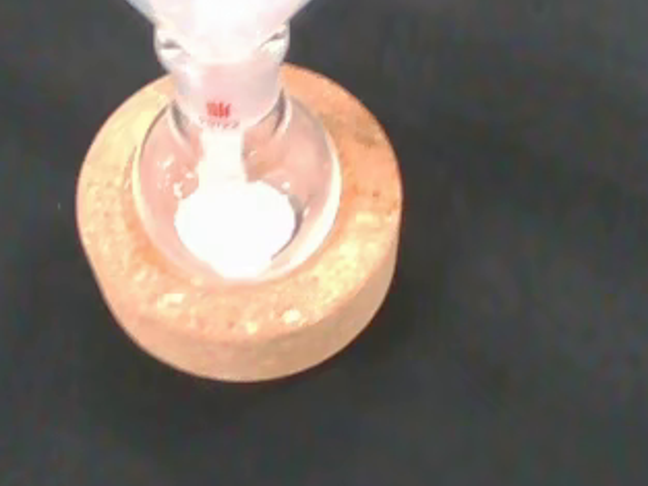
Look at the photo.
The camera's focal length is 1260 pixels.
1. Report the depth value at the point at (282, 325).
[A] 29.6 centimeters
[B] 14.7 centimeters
A
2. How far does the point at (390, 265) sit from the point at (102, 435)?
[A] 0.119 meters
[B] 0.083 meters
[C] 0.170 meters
B
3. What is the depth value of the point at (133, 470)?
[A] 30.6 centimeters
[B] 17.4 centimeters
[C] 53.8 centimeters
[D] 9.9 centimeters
A
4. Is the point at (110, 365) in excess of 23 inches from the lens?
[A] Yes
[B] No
B
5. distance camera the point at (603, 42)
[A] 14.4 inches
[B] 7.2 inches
A
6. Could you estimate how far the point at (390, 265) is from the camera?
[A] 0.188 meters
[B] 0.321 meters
B
